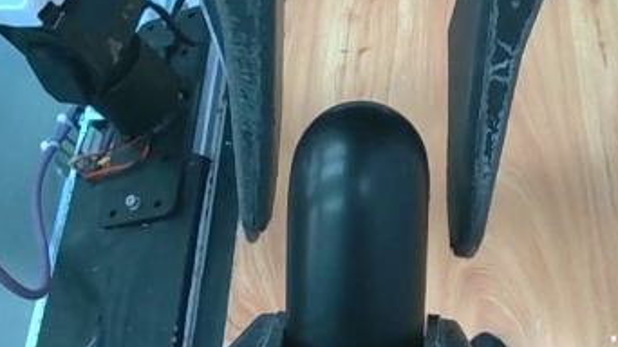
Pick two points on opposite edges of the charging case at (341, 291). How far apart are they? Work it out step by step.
Real size ≈ 2.3 cm
Edges: (287, 290), (424, 293)
Apparent size = √((424 − 287)² + (293 − 290)²) = 137 px
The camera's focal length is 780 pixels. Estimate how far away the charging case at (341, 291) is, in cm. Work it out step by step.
Depth = focal length × real size ÷ apparent size = 780 × 2.3 ÷ 137 = 13.1 cm
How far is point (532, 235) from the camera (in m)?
0.441
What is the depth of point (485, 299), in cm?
43.4
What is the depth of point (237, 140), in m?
0.143
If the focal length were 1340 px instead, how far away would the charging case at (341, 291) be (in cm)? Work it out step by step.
Depth = focal length × real size ÷ apparent size = 1340 × 2.3 ÷ 137 = 22.5 cm
